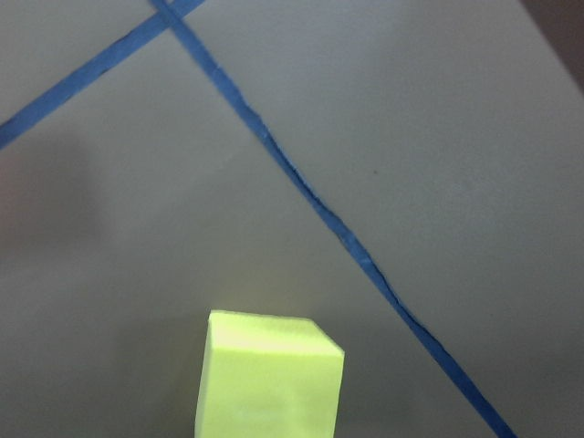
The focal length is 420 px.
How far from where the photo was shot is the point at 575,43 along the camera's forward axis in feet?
0.944

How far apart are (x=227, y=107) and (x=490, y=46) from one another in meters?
0.176

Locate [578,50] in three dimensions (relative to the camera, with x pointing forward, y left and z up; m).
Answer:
(0.288, -0.196, 0.117)

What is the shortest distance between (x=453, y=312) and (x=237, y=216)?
0.149m

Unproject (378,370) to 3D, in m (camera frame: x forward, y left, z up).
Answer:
(0.260, -0.053, -0.091)

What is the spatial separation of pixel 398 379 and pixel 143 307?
15.8 cm

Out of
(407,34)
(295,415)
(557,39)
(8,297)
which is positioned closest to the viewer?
(295,415)

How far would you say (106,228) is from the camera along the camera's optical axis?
22.8 centimetres

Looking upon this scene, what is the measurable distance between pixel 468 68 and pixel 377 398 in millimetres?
215

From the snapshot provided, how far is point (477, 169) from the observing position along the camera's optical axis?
0.272 meters

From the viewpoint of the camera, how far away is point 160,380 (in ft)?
0.768

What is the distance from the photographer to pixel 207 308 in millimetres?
239

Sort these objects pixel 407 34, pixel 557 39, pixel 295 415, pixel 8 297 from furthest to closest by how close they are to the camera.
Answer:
pixel 557 39
pixel 407 34
pixel 8 297
pixel 295 415

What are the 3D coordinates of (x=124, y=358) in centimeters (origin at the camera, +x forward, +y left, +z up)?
(23.0, 9.1, -7.4)

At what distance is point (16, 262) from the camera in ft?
0.719

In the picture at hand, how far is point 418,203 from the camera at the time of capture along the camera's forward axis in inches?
10.42

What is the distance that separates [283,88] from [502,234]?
0.169 metres

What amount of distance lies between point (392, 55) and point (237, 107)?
102mm

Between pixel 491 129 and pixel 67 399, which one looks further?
pixel 491 129

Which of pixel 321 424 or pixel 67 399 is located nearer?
pixel 321 424

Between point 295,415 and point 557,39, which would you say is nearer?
point 295,415

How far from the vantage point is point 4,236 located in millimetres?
218

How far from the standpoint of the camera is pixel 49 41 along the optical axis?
22.1 cm
